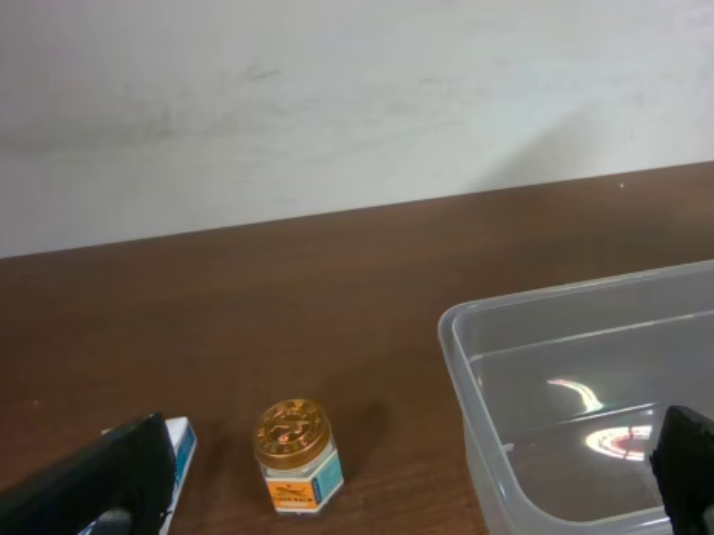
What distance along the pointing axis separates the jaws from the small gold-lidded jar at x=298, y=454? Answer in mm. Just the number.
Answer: 108
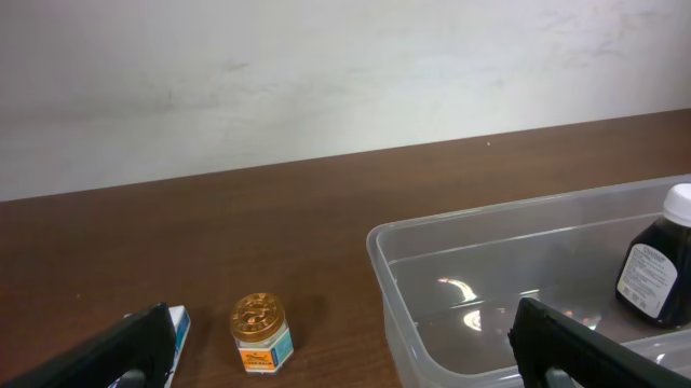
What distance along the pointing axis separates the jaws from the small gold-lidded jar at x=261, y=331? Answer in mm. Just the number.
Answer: 107
